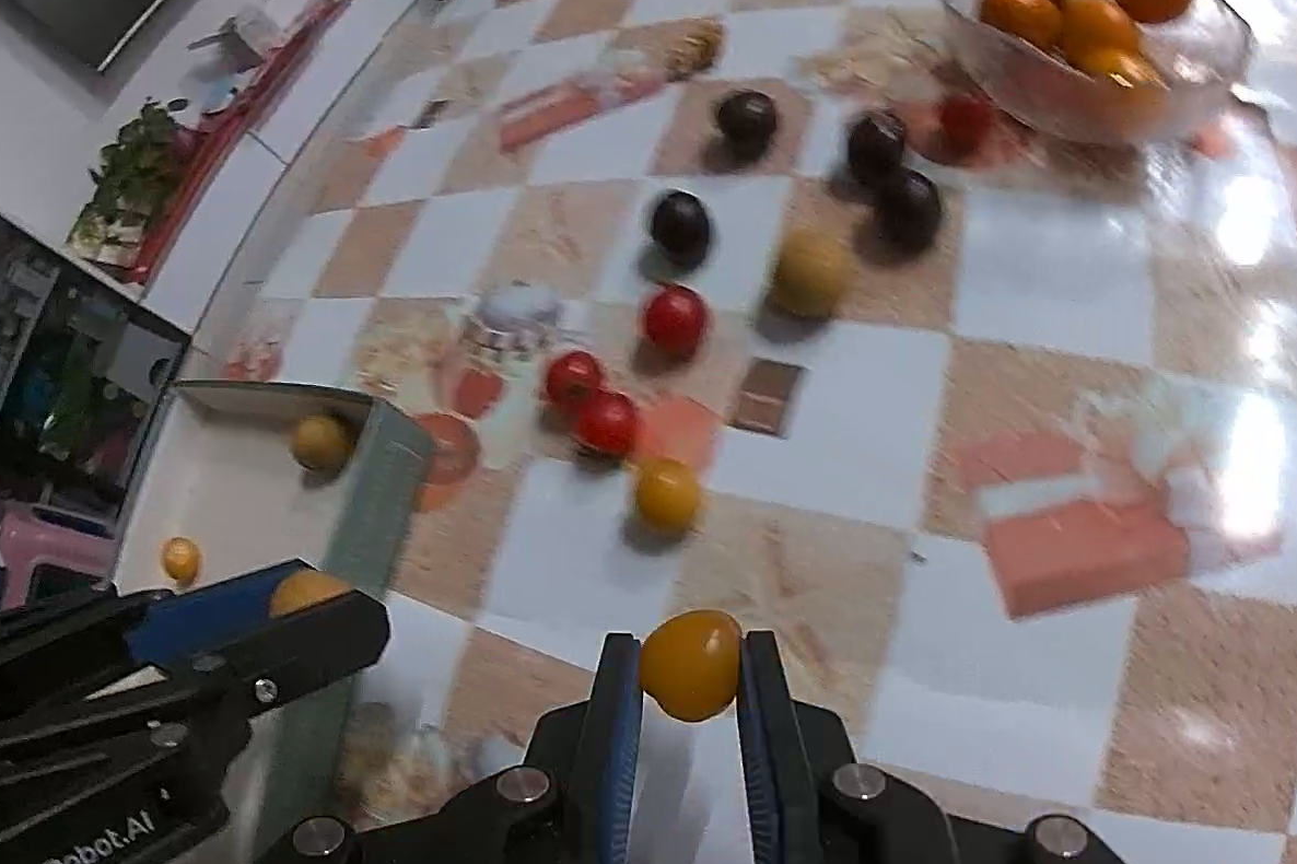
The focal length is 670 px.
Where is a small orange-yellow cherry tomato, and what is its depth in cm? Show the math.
Position in the image: (689, 665)
Edge pixels: (687, 723), (693, 610)
Size in the image = sqrt((693 - 687)**2 + (723 - 610)**2) = 113 px
True size ~ 2.1 cm
Distance = focal length * true size / size in the image = 670 * 2.1 / 113 = 12.5 cm
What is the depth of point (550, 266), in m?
0.264
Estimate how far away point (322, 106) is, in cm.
154.9
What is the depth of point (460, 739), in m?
0.207
